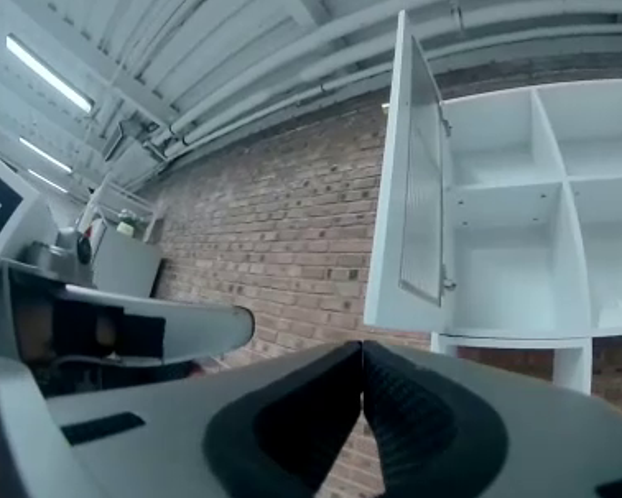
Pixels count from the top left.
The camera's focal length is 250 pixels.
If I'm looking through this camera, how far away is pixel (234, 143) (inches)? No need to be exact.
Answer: 79 inches
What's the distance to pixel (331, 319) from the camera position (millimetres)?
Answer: 918 millimetres
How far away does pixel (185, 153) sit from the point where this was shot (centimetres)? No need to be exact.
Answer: 278 centimetres
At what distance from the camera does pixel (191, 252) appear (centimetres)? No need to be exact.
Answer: 174 centimetres
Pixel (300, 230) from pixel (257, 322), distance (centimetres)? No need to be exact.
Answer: 46 centimetres
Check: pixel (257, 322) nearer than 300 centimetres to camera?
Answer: yep
